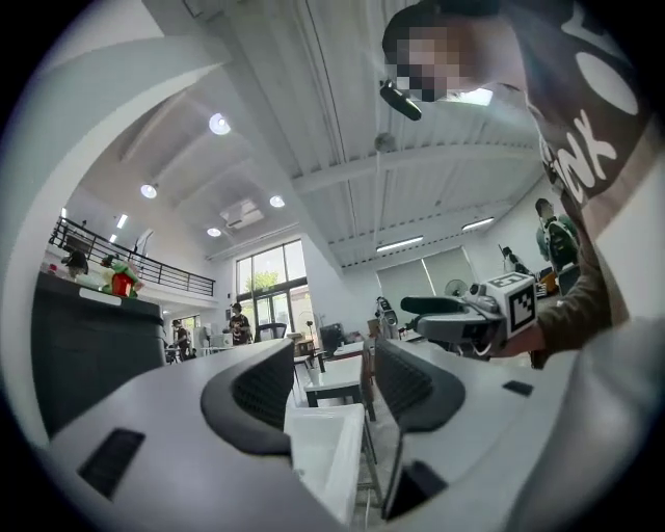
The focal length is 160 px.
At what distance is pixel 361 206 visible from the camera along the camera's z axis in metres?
2.576

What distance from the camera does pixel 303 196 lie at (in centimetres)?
199.1

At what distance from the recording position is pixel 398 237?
372.8cm

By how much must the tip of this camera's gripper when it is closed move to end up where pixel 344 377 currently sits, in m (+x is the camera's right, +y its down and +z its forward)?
(0.077, 0.792, 0.915)

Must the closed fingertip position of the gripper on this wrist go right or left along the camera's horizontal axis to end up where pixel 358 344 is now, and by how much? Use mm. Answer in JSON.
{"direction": "right", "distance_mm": 399}

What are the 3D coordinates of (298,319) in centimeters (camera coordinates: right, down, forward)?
(-120.8, 191.5, 527.5)

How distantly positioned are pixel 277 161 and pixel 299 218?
3.029 ft

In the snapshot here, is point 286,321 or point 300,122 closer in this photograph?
point 300,122

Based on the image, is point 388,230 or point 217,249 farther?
point 217,249

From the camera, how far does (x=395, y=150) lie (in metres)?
1.613

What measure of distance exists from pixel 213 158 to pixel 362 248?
17.734 feet

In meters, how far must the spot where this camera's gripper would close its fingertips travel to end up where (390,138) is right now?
1.677

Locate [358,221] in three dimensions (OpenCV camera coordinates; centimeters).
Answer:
(51.1, -85.8, 300.1)

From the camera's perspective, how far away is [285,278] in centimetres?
586.5

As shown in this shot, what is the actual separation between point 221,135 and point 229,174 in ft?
4.493

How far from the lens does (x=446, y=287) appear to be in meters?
4.007

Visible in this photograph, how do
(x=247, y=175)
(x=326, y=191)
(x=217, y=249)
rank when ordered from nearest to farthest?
(x=326, y=191), (x=247, y=175), (x=217, y=249)

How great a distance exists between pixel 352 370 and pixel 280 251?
585.8cm

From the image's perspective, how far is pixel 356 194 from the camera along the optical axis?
7.519 ft

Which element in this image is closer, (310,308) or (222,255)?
(310,308)

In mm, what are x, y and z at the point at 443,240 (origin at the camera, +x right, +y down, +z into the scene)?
(4106, -924, 5112)

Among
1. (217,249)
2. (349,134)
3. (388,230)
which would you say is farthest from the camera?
(217,249)

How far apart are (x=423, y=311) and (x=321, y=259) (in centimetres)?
551.9

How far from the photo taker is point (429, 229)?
350.1cm

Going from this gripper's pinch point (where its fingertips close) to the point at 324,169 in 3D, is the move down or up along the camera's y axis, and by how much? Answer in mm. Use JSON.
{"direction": "up", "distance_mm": 1228}

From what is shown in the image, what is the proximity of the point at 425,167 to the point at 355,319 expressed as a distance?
4.420 meters

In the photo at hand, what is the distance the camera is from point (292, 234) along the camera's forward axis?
6.227 meters
